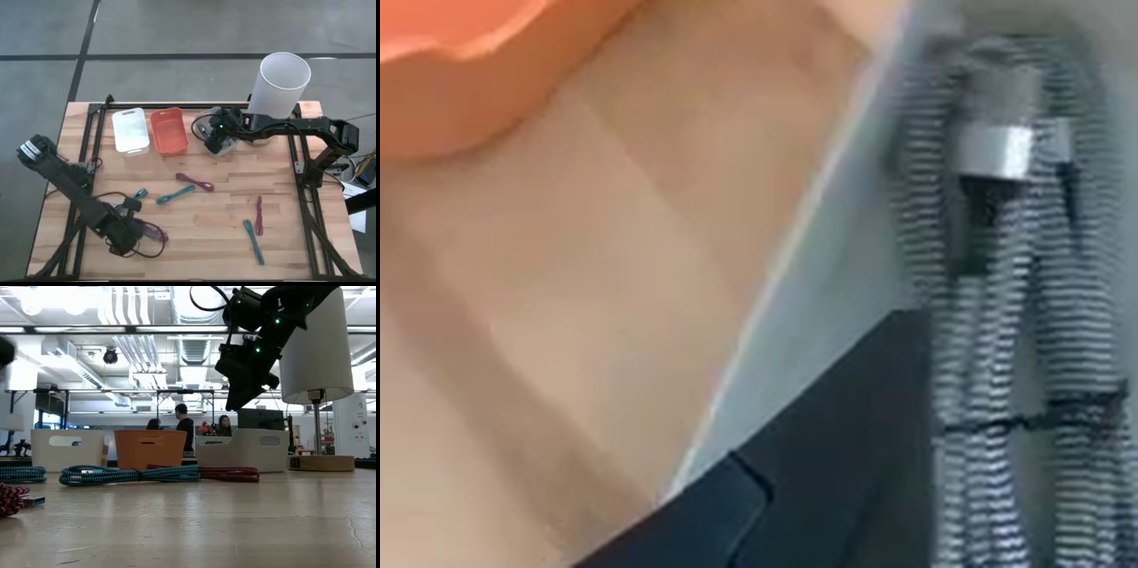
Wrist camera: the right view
1. Depth check: is the surface at (964, 362) in front of the surface at (391, 228) from the camera's point of view? (yes/no)
Yes.
2. The surface at (574, 211) from the surface at (901, 187), distance? Tell me briefly.
The distance is about 70 mm.
3. Answer this for the image: the surface at (1026, 462) closer to the camera than the surface at (622, 66)? (yes/no)
Yes.
4. How far is the surface at (901, 187) from where the picture was taken? Tell me briefly.
Looks like 226 mm.
